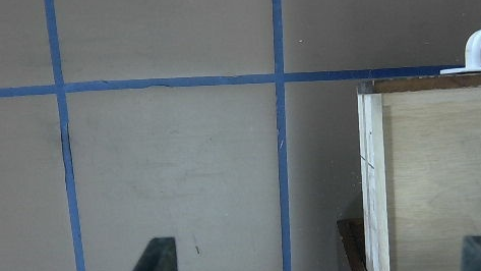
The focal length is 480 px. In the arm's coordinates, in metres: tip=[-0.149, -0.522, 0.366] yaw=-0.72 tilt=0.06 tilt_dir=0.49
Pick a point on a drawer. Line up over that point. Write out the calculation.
Drawer: pixel (480, 187)
Going straight down, the gripper lands at: (296, 110)
Offset right in the picture ≈ 0.154 m
Offset up in the picture ≈ -0.055 m
Picture right, in the arm's axes = (cos(yaw), sin(yaw)) = (cos(-0.72), sin(-0.72)) = (0.752, -0.659)
Picture up, in the arm's axes = (-sin(yaw), cos(yaw)) = (0.659, 0.752)
Move = offset right × picture right + offset up × picture up = 0.154 × (0.752, -0.659) + (-0.055) × (0.659, 0.752) = (0.080, -0.143) m
Target = tip + move = (-0.149, -0.522) + (0.080, -0.143) = (-0.069, -0.665) m
Length of the move = √(0.080² + (-0.143)²) = 0.164 m
Lined up to begin with (within 0.02 m)? 0.164 ≥ 0.02, so no
